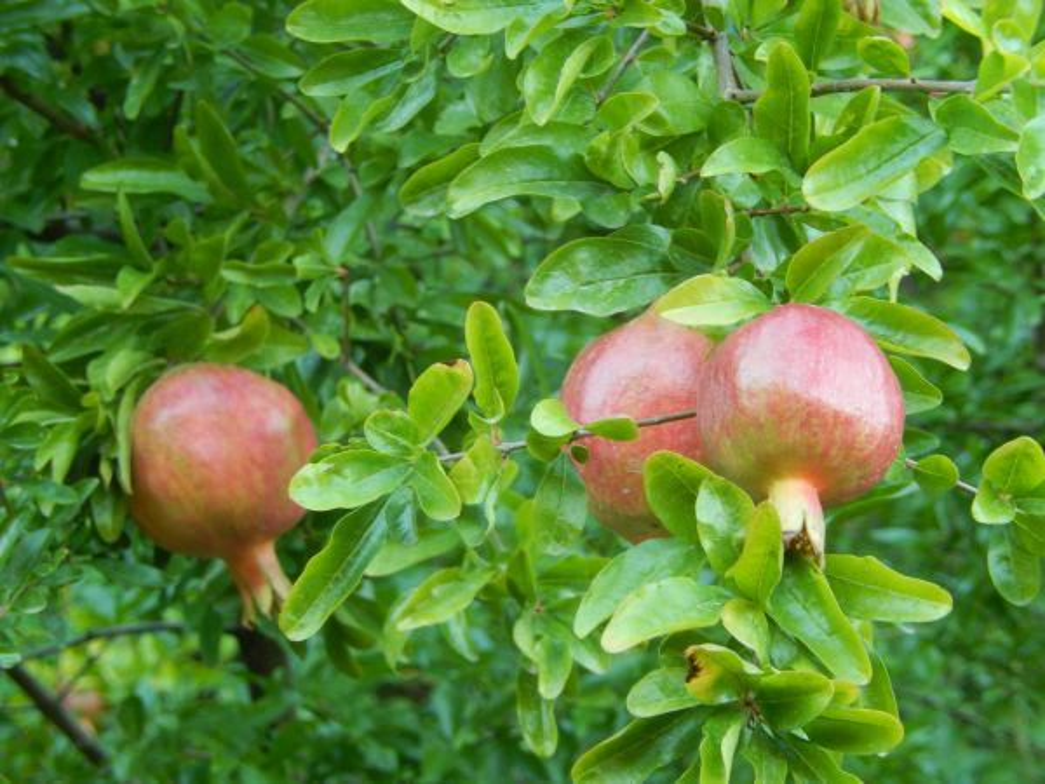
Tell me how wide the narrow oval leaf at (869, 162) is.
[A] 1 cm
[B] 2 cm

B

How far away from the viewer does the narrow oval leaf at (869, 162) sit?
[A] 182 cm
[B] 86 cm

B

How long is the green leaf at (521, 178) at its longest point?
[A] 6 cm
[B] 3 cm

A

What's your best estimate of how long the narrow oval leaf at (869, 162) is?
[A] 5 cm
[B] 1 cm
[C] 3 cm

A

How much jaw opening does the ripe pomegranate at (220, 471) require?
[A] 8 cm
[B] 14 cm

A

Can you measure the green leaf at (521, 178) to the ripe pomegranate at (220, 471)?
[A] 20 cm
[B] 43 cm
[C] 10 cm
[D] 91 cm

A

